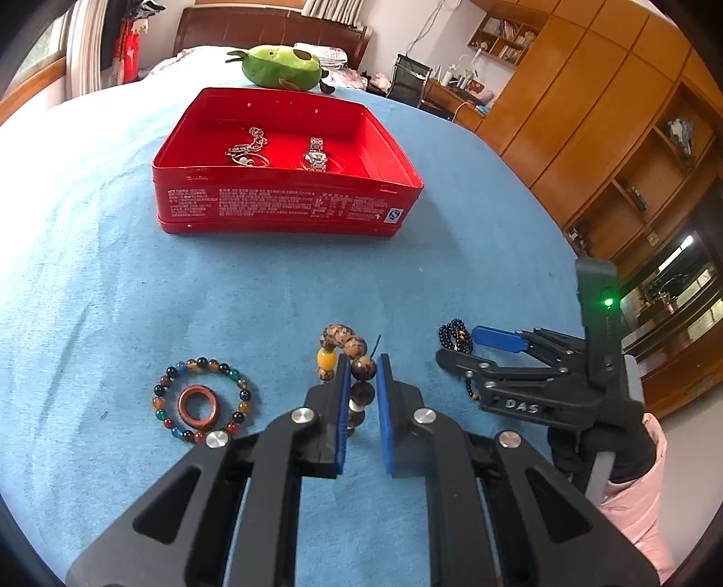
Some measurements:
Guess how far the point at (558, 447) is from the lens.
157 millimetres
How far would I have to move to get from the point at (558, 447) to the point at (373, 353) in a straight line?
176 millimetres
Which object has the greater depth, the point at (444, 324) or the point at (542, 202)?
the point at (542, 202)
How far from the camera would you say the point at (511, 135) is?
1557 millimetres
